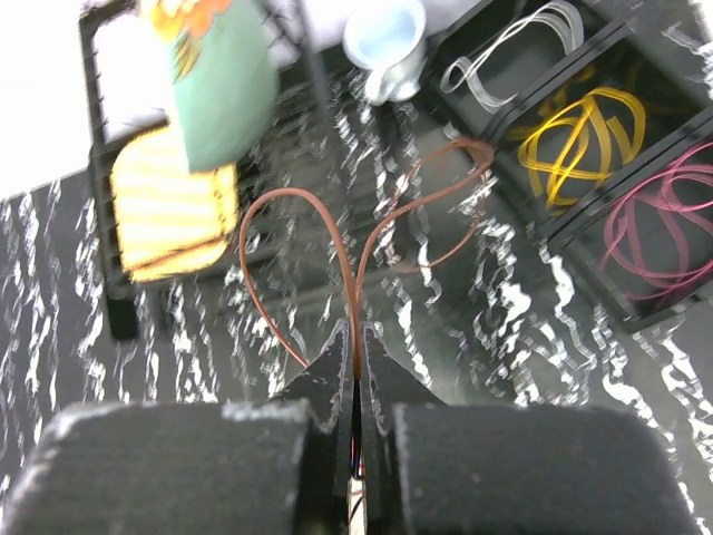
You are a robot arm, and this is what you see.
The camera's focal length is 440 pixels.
I'd like to know which is nearer the camera: the spot at pixel (298,183) or the spot at pixel (574,308).
A: the spot at pixel (298,183)
B: the spot at pixel (574,308)
B
Distance between the spot at pixel (294,333) and the spot at pixel (574,308) please
A: 18.3cm
B: 33.0cm
B
Could you estimate how far the spot at pixel (460,283) is from the camera?
A: 107.3cm
B: 23.9cm
C: 50.6cm
C
